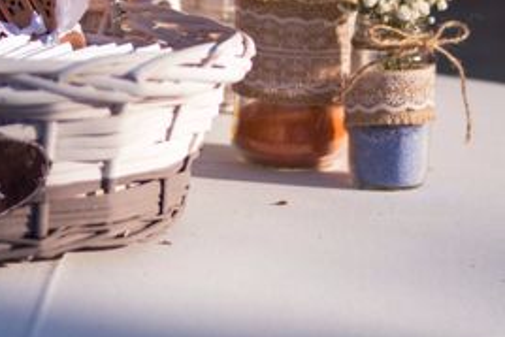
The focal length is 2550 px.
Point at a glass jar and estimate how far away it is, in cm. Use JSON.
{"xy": [294, 80], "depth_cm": 181.2}
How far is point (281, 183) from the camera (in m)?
1.827
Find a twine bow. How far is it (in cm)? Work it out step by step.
Location: (419, 51)
Edge pixels: (366, 36), (464, 66)
Span in pixels = √((464 - 366)² + (66 - 36)²) = 102 px
True span ≈ 7.1 cm
Depth = focal length · true span / span in pixels = 2550 · 7.1 / 102 = 177.5 cm
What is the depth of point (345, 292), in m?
1.605
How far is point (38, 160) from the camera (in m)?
1.589
